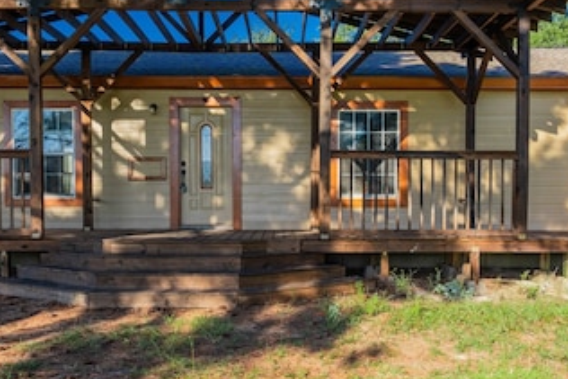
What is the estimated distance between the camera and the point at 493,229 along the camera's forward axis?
7897mm

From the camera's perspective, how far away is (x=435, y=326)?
548 cm

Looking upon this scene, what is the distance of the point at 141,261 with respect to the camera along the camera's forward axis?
22.7ft

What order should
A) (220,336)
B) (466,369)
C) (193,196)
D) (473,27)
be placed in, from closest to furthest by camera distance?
(466,369)
(220,336)
(473,27)
(193,196)

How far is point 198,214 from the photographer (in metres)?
9.46

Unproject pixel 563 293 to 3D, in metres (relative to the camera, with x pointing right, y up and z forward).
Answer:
(3.46, -1.29, 7.03)

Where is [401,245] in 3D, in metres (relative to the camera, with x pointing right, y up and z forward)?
(1.48, -0.70, 7.17)

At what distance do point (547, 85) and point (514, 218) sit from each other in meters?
3.05

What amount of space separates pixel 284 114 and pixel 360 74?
1372 millimetres

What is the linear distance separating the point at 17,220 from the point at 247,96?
4.23 m

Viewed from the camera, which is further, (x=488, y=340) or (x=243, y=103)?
(x=243, y=103)

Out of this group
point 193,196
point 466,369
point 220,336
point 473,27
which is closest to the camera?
point 466,369

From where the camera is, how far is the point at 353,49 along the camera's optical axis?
683 centimetres

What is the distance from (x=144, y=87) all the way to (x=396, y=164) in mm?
4244

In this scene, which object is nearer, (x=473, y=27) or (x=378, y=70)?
(x=473, y=27)

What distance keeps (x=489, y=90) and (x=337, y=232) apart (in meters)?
3.89

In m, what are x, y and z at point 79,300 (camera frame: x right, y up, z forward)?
(-2.29, -1.26, 6.46)

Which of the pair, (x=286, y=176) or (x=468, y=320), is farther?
(x=286, y=176)

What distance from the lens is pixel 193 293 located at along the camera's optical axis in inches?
254

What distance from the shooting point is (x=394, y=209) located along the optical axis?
932 cm

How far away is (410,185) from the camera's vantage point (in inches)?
367

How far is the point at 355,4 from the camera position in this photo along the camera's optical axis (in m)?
7.04

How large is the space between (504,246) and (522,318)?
1634mm
